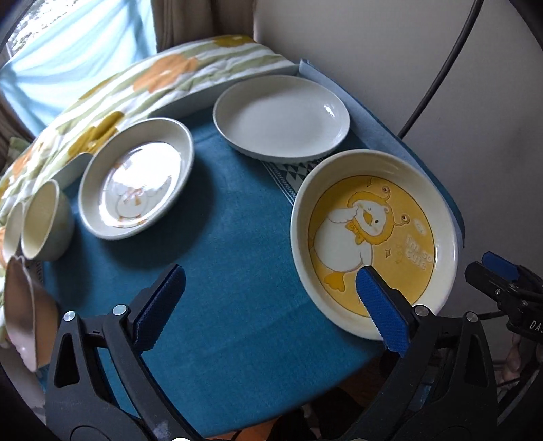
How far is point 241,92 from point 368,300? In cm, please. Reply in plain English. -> Straight line: 31.3 centimetres.
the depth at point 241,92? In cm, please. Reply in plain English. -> Its depth is about 28.3 centimetres.
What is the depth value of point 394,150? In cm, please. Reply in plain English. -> Estimated at 21.7 centimetres.
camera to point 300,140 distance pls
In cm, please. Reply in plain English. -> Somewhere near 25.4 centimetres.
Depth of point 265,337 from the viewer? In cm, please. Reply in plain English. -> Around 16.6 centimetres.
